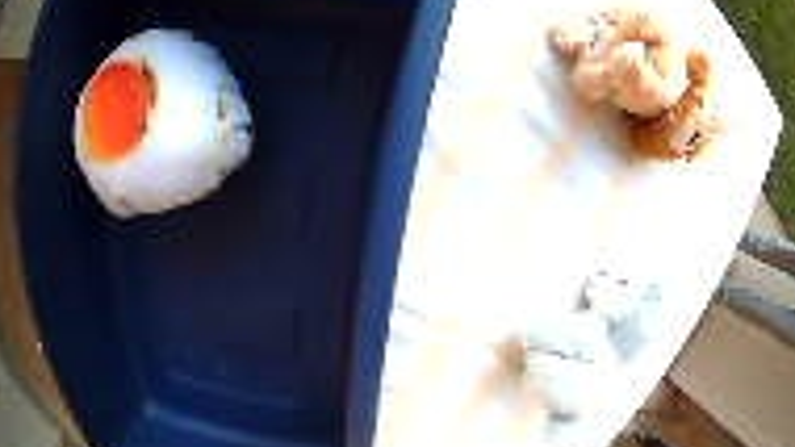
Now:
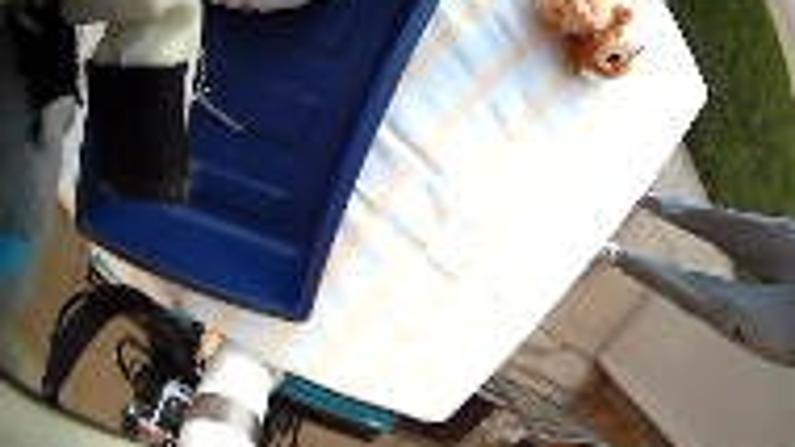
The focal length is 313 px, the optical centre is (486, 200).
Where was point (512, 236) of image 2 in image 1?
[580, 375]
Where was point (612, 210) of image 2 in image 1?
[693, 302]
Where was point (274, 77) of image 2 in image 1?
[230, 279]
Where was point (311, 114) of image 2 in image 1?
[293, 317]
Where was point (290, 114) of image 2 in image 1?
[268, 321]
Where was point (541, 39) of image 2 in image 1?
[587, 125]
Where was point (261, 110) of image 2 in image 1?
[232, 320]
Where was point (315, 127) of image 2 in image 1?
[304, 331]
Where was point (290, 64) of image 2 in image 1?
[244, 260]
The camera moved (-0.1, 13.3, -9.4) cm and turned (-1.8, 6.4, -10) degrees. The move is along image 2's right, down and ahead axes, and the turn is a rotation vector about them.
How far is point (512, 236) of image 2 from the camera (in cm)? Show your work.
In image 1: (580, 375)
Lens distortion: too large to triangulate
Estimated depth: about 39.0 cm
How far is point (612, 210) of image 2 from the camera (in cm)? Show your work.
In image 1: (693, 302)
Lens distortion: too large to triangulate
Estimated depth: about 44.1 cm
